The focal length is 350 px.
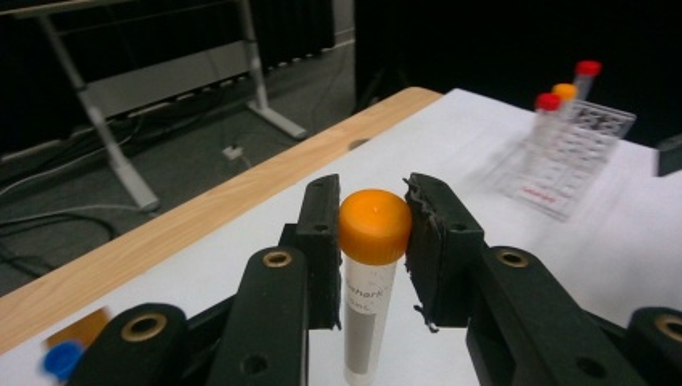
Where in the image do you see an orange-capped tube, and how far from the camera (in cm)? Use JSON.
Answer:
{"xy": [370, 279], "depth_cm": 9.8}

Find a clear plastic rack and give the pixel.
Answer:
(573, 158)

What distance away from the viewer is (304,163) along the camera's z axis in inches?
20.84

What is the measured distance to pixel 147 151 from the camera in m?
1.657

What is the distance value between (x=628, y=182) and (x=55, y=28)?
172.3 centimetres

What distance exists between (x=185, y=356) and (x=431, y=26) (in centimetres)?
141.6

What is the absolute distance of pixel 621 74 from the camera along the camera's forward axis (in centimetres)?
80.7

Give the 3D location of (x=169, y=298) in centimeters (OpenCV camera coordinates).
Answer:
(-16.2, 10.0, 33.0)

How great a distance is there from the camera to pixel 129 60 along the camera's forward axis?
1.624 m

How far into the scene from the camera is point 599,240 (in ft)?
1.217

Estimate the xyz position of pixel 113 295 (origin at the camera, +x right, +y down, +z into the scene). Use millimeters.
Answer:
(-219, 99, 335)

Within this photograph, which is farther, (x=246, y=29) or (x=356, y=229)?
(x=246, y=29)

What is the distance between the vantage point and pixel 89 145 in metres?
1.713

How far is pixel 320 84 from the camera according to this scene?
2.201m

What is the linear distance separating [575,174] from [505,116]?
0.652 ft

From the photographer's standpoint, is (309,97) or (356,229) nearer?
(356,229)

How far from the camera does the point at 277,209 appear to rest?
1.386 feet

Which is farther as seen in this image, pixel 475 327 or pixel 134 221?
pixel 134 221
